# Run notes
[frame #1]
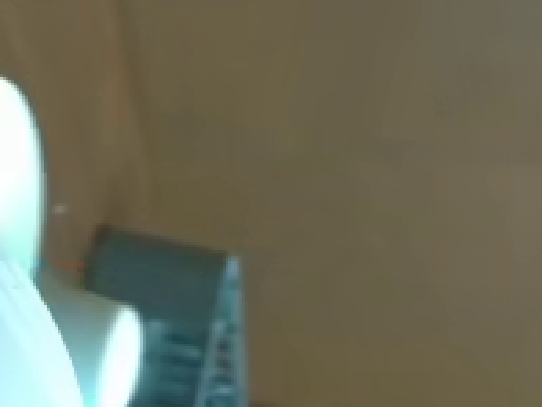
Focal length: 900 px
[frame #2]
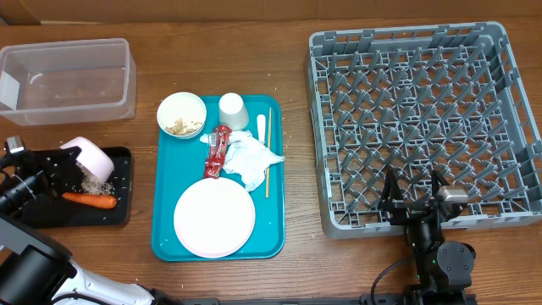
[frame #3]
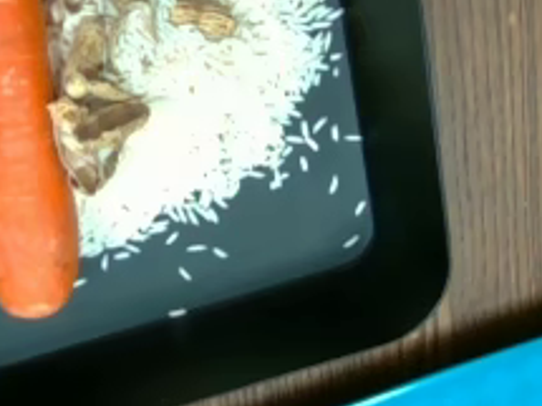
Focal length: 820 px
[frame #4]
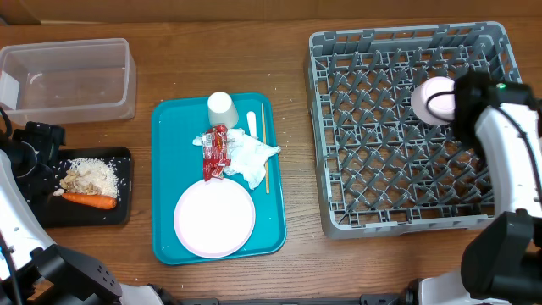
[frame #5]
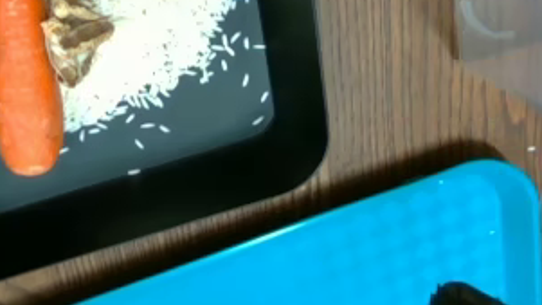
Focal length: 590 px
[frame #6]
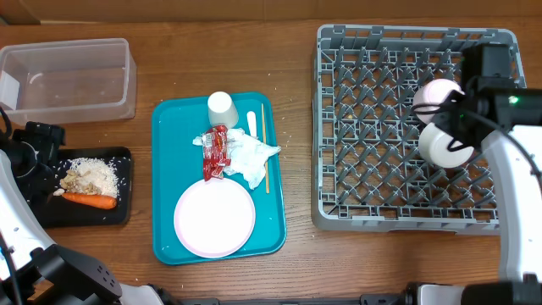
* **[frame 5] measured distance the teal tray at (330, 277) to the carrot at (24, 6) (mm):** 240
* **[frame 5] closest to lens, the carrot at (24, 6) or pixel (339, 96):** carrot at (24, 6)
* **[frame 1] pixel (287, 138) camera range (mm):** 763
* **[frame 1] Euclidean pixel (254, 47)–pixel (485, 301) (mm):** 408
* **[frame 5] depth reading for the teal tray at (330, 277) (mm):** 370
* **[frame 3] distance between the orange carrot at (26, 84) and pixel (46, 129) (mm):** 14
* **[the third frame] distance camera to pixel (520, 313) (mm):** 339
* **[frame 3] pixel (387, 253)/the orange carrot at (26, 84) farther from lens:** pixel (387, 253)
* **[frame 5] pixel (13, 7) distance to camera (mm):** 213
